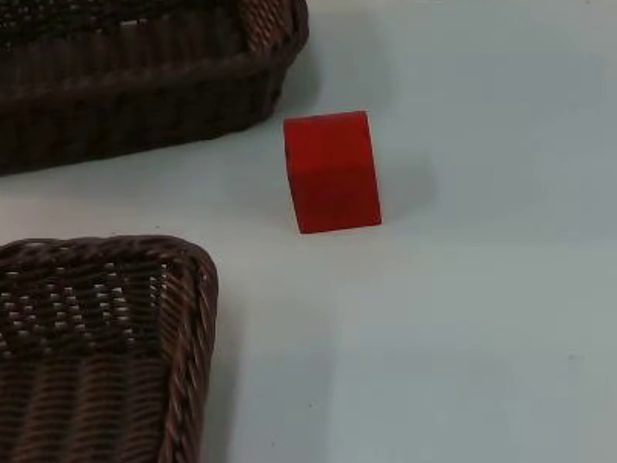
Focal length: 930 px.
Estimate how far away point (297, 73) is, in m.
0.662
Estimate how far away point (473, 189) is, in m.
0.576
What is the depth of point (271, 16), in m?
0.618
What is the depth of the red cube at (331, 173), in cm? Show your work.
True size ≈ 6.5 cm
Edge pixels: (324, 116), (339, 227)
Size in pixels = √((339 - 324)² + (227 - 116)²) = 112 px
Depth = focal length × true size / size in pixels = 930 × 6.5 / 112 = 54.0 cm
